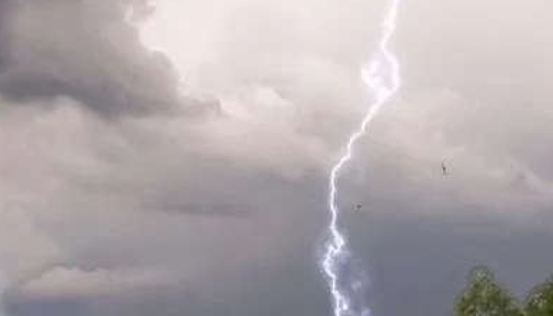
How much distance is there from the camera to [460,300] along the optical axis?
176 feet

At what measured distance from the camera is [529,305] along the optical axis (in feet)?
172

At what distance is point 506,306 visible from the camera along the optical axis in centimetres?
5357

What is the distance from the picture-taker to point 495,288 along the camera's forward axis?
2131 inches
